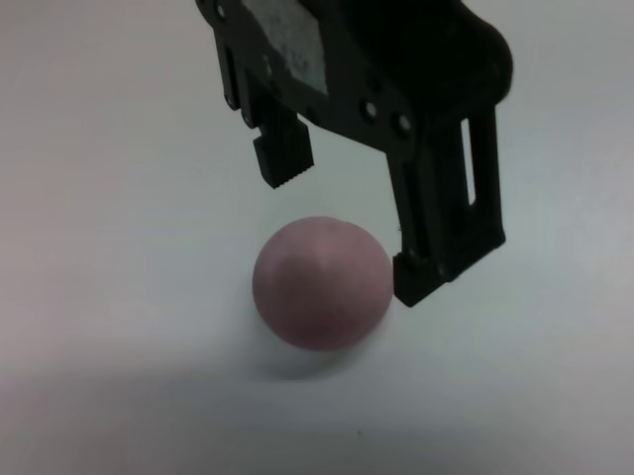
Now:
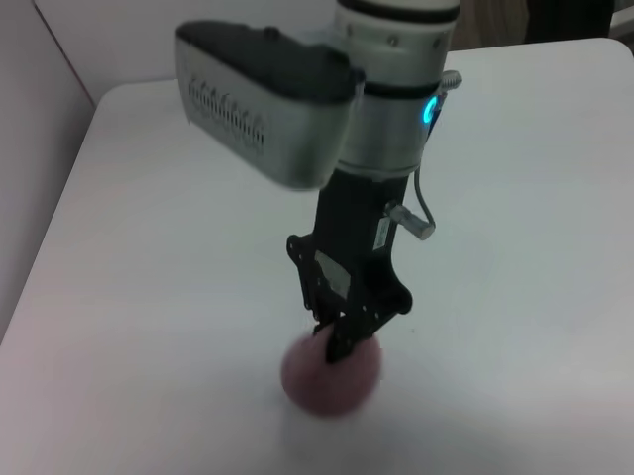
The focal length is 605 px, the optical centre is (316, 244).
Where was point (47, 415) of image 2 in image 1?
out of view
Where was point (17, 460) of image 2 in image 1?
out of view
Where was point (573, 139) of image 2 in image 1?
out of view
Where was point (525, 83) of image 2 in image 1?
out of view
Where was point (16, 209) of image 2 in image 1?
out of view
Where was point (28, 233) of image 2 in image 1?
out of view
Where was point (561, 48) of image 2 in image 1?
out of view
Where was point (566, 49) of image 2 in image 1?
out of view
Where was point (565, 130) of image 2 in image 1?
out of view
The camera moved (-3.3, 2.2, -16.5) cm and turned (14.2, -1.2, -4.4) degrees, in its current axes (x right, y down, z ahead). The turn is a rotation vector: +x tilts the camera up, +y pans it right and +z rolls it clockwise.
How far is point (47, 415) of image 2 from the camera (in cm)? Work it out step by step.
Match in image 1: out of view, so can't triangulate
Depth by eye ≈ 55.8 cm
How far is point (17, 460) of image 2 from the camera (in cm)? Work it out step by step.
Match in image 1: out of view, so can't triangulate
Depth by eye ≈ 53.7 cm
